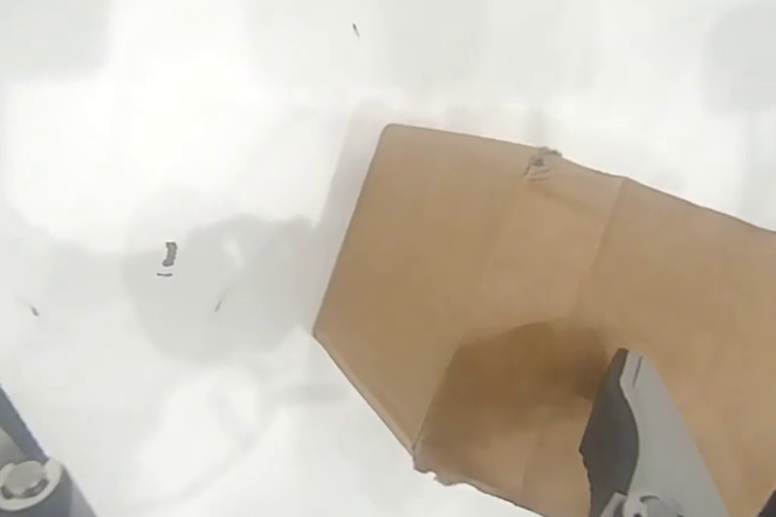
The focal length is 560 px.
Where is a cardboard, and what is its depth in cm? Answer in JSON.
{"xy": [494, 271], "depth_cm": 12.1}
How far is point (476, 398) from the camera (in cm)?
12.8
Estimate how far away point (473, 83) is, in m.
0.192
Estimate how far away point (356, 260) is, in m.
0.182
